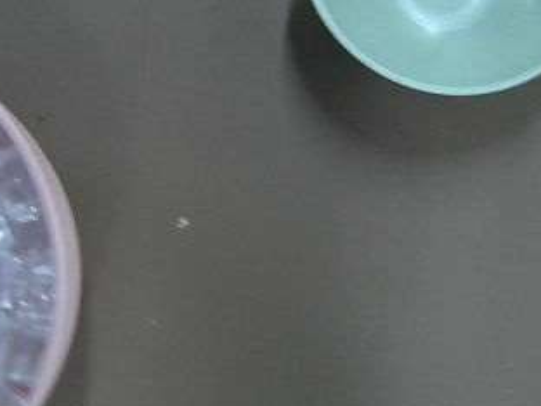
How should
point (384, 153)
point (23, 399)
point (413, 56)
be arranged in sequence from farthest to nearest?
point (384, 153)
point (413, 56)
point (23, 399)

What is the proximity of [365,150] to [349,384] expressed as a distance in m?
0.112

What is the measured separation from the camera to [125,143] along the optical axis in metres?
0.400

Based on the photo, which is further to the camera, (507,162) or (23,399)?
(507,162)

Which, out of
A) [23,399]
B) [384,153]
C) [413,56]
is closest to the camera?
[23,399]

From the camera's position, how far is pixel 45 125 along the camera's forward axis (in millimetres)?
405

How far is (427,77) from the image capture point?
339 millimetres

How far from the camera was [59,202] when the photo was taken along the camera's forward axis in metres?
0.331

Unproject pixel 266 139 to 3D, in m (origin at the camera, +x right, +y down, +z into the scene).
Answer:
(-0.002, -0.031, 0.391)

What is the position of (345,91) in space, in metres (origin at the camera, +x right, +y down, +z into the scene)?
(0.037, -0.054, 0.387)

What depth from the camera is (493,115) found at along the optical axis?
378 mm

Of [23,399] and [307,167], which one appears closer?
[23,399]

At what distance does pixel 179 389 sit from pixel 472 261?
0.500 feet

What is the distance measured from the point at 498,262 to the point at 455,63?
98 millimetres

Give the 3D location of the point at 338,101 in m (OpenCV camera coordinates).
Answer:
(0.033, -0.049, 0.387)

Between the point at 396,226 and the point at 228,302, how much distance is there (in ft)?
0.290

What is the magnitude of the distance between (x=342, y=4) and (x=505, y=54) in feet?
0.251

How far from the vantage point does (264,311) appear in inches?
15.34

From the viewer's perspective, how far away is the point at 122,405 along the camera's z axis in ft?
1.303

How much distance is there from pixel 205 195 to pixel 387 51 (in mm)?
113

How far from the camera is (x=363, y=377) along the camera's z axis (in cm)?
38.3

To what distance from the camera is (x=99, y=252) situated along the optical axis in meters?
0.400
